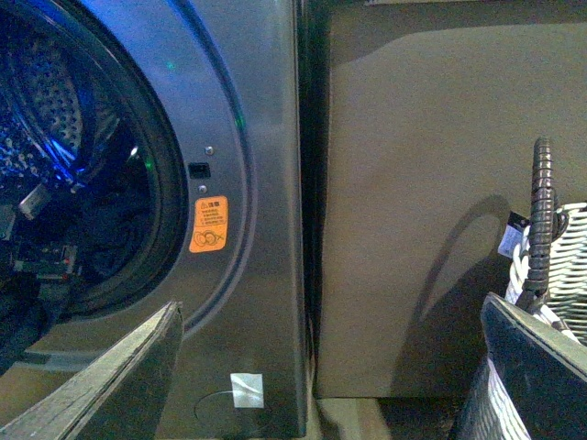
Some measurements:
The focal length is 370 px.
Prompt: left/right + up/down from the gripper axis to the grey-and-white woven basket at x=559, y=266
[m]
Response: right by 0.250 metres, then down by 0.142 metres

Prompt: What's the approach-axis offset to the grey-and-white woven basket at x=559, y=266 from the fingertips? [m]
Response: approximately 0.210 metres

